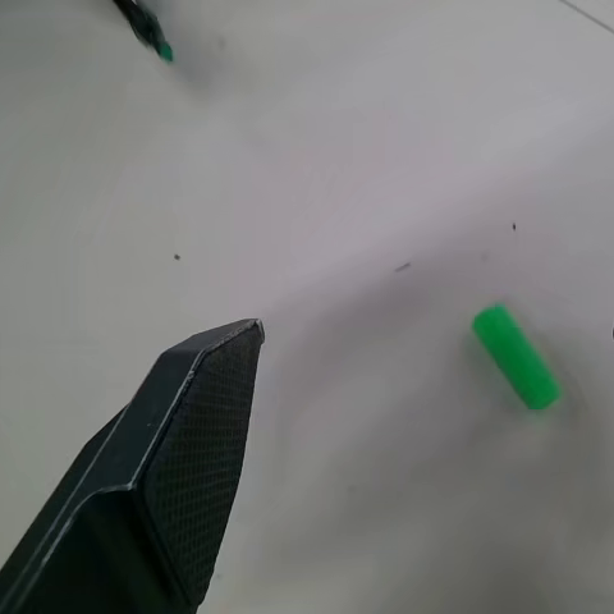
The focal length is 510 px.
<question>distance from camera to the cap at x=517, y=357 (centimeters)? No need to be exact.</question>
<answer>15 centimeters, roughly.</answer>
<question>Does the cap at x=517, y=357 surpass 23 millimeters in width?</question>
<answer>no</answer>
